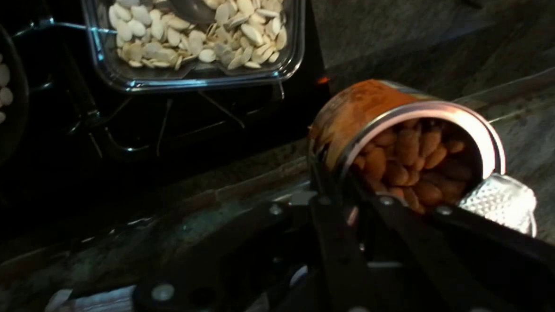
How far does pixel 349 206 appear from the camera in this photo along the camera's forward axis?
0.152 metres

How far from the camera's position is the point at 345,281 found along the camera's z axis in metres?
0.080

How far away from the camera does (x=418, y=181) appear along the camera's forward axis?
18.4 centimetres

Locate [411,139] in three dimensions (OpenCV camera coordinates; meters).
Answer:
(0.066, -0.008, 0.172)

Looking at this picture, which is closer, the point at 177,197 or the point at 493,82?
the point at 177,197

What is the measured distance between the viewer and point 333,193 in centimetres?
13.9

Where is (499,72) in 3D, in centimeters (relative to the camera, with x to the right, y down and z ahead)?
(33.4, -12.6, 52.7)

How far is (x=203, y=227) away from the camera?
0.488 meters

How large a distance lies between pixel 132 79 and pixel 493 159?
278 millimetres

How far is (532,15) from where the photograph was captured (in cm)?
49.5

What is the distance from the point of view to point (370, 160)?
173 mm

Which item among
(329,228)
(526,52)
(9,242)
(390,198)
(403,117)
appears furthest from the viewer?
(526,52)

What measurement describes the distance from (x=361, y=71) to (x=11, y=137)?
0.414 metres

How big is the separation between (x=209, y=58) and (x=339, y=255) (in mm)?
269

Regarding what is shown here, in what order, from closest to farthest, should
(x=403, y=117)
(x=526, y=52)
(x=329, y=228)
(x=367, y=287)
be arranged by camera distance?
1. (x=367, y=287)
2. (x=329, y=228)
3. (x=403, y=117)
4. (x=526, y=52)

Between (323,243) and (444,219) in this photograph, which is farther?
(444,219)

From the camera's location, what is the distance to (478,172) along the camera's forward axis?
0.172 m

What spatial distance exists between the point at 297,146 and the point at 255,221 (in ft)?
1.214

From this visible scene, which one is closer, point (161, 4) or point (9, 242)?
point (161, 4)

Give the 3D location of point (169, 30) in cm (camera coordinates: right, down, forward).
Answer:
(-9.9, -11.5, 31.3)

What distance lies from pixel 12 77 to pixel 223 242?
34.7 centimetres

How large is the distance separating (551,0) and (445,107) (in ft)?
1.630

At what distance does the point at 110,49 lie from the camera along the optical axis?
30.0 centimetres
